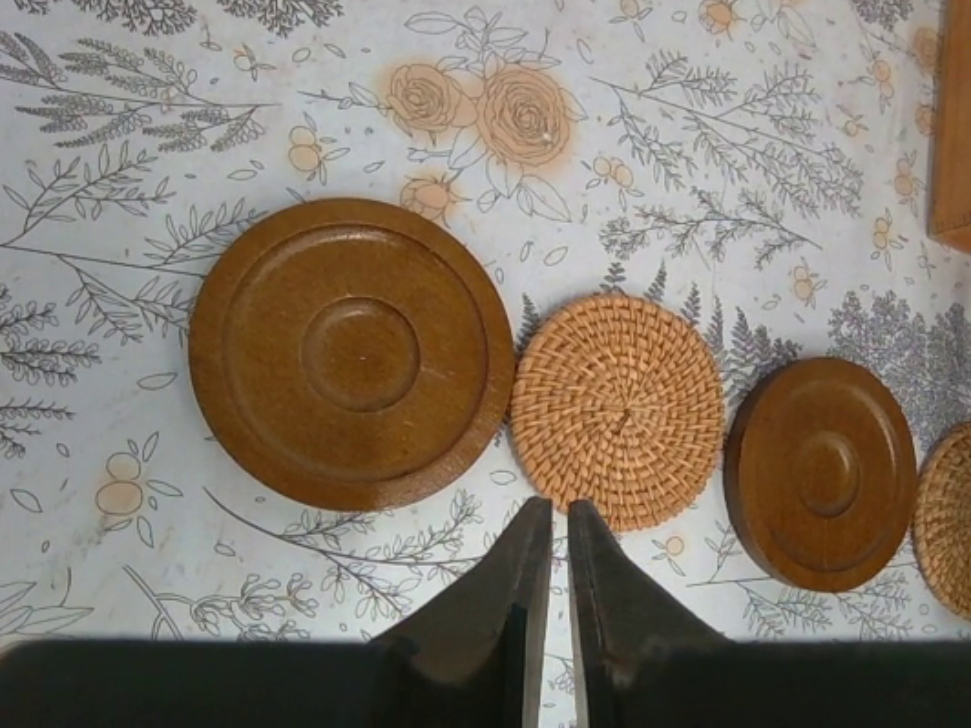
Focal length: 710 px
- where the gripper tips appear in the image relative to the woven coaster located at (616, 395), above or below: below
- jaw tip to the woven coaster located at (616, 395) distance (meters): 0.145
